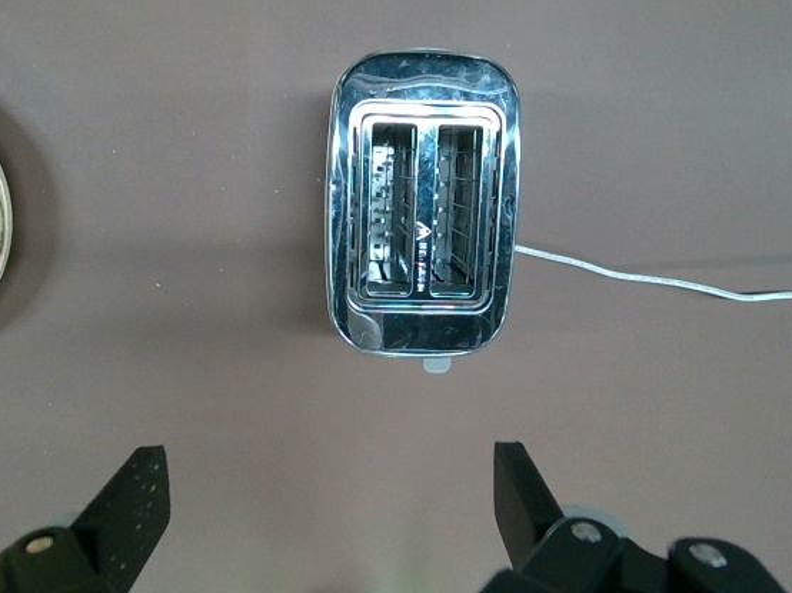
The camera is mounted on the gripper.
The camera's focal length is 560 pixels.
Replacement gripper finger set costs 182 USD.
How long is the toaster @ <422, 206> please? I need it in mm. Return JSON.
=> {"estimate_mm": 246}
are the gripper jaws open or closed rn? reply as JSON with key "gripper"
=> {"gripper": "open"}
I want to know how far the toaster @ <422, 206> is from the camera. I need it in mm. Return JSON.
=> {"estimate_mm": 444}
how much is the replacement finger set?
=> 182 USD
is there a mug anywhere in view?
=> no, no mug
Before the grasp: does the toaster @ <422, 206> fit within a 300mm grip aperture? Return JSON.
=> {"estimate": true}
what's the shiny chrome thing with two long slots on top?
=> a two-slice toaster
